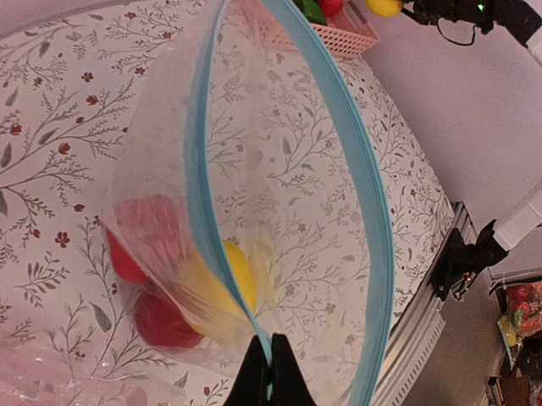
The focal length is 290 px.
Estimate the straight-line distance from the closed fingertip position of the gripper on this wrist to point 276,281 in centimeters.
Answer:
27.4

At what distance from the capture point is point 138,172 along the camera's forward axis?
1.002ft

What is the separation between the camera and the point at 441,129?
639mm

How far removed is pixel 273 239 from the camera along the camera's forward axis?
37.6 cm

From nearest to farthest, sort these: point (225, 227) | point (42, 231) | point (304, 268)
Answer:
point (42, 231), point (225, 227), point (304, 268)

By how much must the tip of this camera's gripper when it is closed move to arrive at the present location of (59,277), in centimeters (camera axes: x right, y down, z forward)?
(-21.5, 2.9, 14.2)

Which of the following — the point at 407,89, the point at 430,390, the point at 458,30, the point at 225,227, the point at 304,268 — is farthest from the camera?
the point at 407,89

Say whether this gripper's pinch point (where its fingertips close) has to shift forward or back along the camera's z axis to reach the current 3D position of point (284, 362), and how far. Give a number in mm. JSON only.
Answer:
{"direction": "back", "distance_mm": 21}

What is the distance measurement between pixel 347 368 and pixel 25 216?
0.455 metres

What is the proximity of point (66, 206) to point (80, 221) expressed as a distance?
0.078 ft

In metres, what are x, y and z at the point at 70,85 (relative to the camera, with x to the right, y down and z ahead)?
(-0.254, -0.146, 0.292)

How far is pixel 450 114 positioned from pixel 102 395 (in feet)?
2.767

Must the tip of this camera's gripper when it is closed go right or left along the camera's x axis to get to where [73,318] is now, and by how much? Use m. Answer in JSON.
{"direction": "left", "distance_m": 0.199}

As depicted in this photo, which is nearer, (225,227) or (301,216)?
(225,227)

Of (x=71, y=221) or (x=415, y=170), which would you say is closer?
(x=71, y=221)

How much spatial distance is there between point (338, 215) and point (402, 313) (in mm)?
221

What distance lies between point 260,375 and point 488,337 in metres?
0.895

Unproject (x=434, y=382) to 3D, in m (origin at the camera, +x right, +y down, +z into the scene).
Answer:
(0.342, 0.377, 0.441)

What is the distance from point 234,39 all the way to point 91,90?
0.850 feet

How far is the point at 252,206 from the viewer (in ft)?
1.223

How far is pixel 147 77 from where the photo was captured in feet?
1.141

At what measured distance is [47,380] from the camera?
194 mm

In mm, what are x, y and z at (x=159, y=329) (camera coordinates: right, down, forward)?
(-109, 130, 255)

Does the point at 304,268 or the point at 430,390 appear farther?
the point at 430,390

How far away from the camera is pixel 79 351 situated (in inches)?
8.75

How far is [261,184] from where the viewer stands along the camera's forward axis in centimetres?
38.8

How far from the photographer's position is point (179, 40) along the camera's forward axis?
1.268 feet
